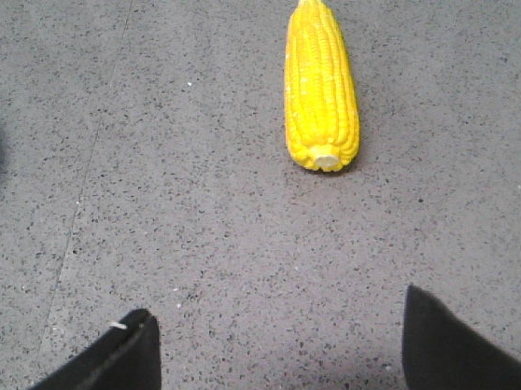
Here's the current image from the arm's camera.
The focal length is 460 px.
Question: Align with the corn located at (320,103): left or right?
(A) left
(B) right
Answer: B

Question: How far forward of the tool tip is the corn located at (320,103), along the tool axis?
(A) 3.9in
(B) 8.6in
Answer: B

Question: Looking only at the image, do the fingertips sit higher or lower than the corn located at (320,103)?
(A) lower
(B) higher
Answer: A

